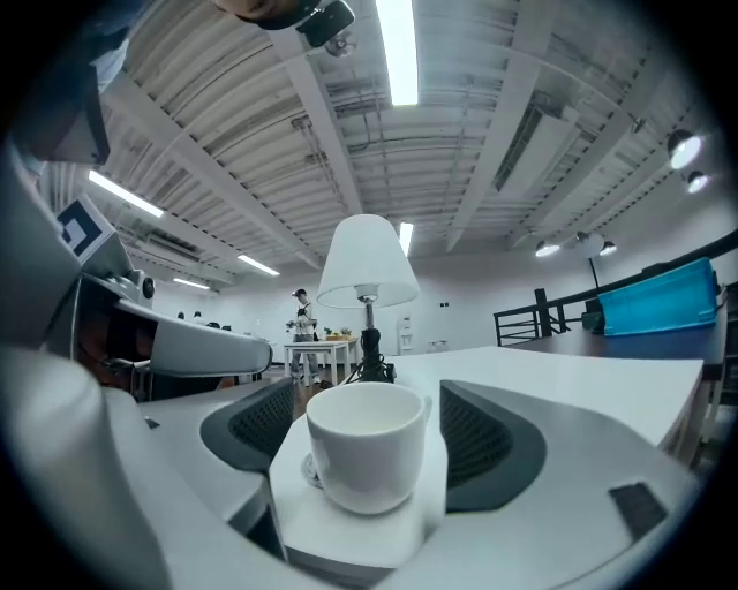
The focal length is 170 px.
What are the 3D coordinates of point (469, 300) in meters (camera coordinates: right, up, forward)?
(2.267, -0.131, 3.562)

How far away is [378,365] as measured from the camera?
12.40 inches

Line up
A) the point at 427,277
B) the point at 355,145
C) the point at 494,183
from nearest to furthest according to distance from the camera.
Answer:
the point at 355,145 → the point at 494,183 → the point at 427,277

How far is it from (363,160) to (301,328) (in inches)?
100.86

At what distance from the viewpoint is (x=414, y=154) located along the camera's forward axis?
174.9 centimetres

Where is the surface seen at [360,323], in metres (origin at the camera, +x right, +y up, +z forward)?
(-0.187, -0.665, 3.943)

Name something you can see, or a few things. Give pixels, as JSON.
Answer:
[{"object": "cup", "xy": [362, 443]}]

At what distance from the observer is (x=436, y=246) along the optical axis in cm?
388.6

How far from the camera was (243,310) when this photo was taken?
433.4cm

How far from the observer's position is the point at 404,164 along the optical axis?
1.89m

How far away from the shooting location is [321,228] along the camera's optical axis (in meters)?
3.18

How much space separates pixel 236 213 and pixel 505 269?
223.36 inches

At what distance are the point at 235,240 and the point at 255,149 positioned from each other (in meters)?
2.30

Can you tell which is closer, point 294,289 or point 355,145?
point 355,145

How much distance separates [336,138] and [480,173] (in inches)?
72.82

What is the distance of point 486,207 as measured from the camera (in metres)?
2.67

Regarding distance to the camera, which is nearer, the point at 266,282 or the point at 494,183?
the point at 494,183

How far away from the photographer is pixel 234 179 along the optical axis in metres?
1.70
